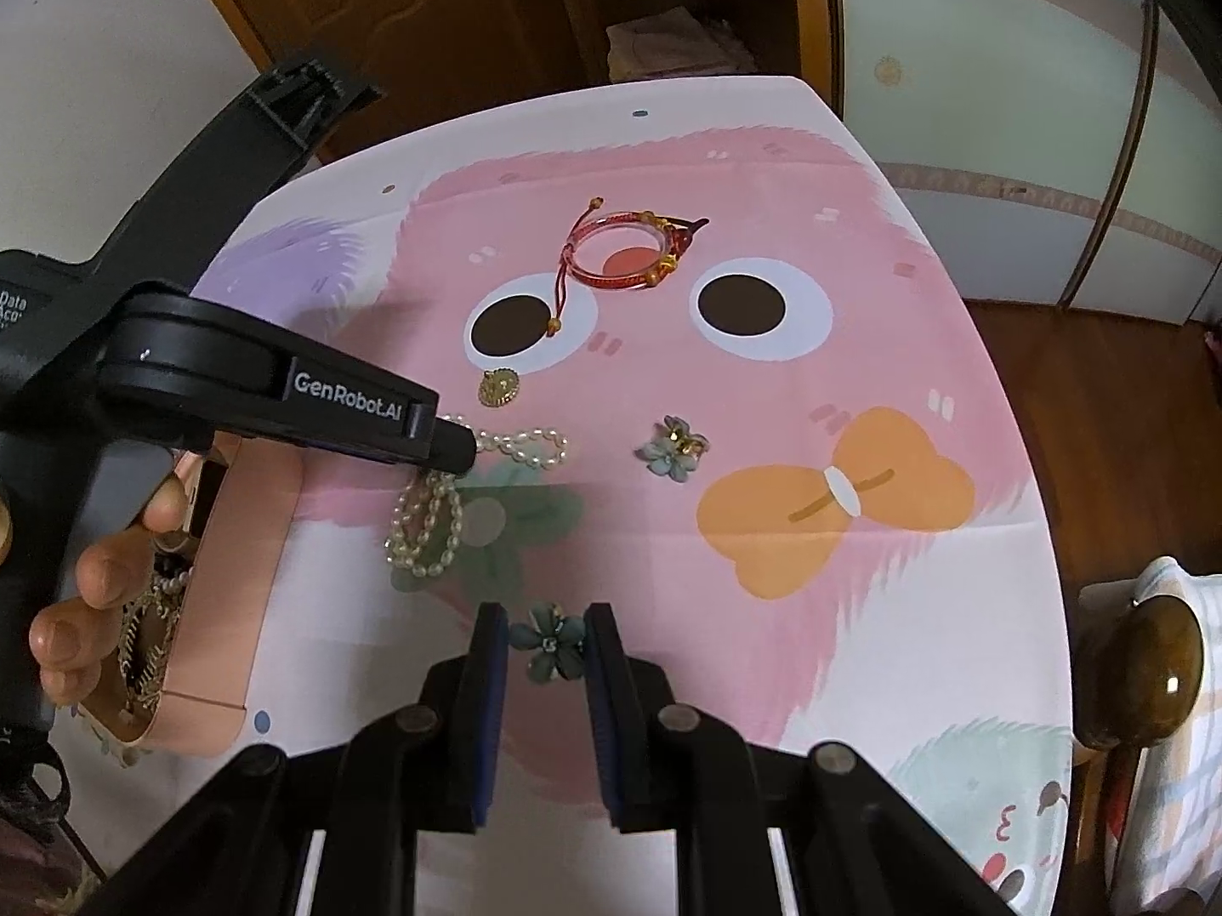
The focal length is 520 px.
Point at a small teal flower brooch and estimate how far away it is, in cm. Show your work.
Location: (671, 455)
Edge pixels: (655, 435), (695, 469)
Span in the image = sqrt((695 - 655)^2 + (469 - 435)^2) = 52 px
Actual span ≈ 2.1 cm
Depth = focal length * actual span / span in the image = 520 * 2.1 / 52 = 21.0 cm
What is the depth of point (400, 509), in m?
0.219
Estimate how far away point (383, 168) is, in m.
0.399
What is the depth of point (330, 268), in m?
0.336
